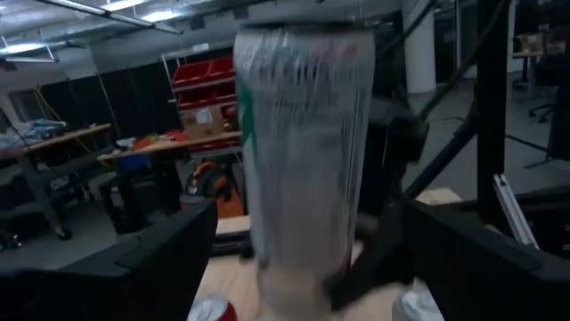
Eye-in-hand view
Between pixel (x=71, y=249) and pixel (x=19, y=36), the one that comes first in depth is pixel (x=71, y=249).
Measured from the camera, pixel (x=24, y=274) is 0.04 m away.
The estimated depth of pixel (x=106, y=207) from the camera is 2.78 m.
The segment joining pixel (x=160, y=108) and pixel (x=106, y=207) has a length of 1.71 m.
